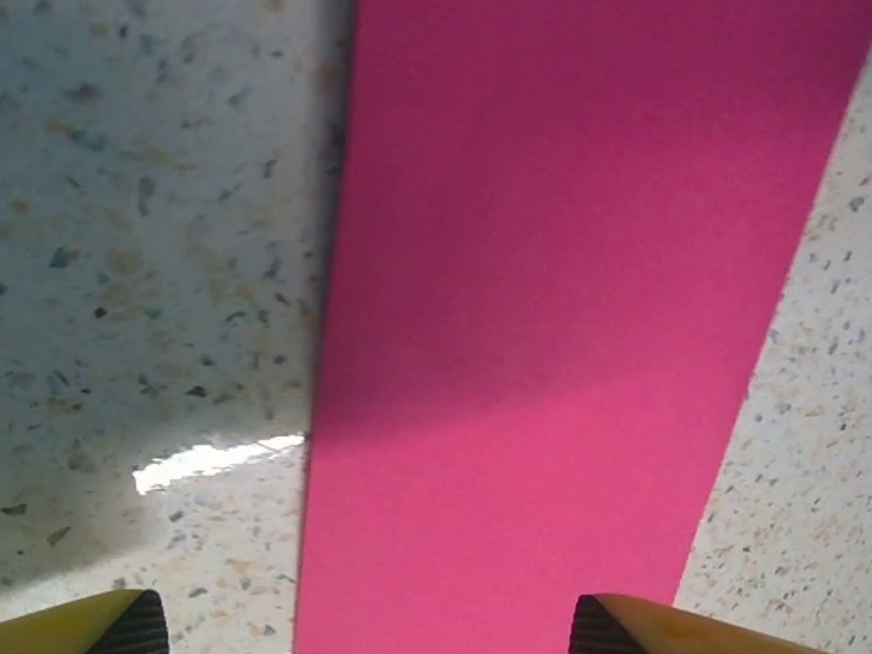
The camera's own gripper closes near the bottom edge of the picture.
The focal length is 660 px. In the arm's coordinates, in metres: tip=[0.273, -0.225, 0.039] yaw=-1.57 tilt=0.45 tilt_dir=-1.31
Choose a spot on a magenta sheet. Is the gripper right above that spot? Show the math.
Magenta sheet: pixel (587, 157)
Where the gripper would land: (302, 524)
Gap right in the picture ≈ 0.053 m
Gap up in the picture ≈ 0.061 m
Picture right, in the arm's axes = (cos(yaw), sin(yaw)) = (cos(-1.57), sin(-1.57)) = (0.001, -1.000)
Picture up, in the arm's axes = (-sin(yaw), cos(yaw)) = (1.000, 0.001)
Move = gap right × picture right + gap up × picture up = 0.053 × (0.001, -1.000) + 0.061 × (1.000, 0.001) = (0.061, -0.053) m
Target = tip + move = (0.273, -0.225) + (0.061, -0.053) = (0.334, -0.278) m
Distance to move = √(0.061² + (-0.053)²) = 0.081 m
Lined up (within 0.02 m)? 0.081 ≥ 0.02, so no
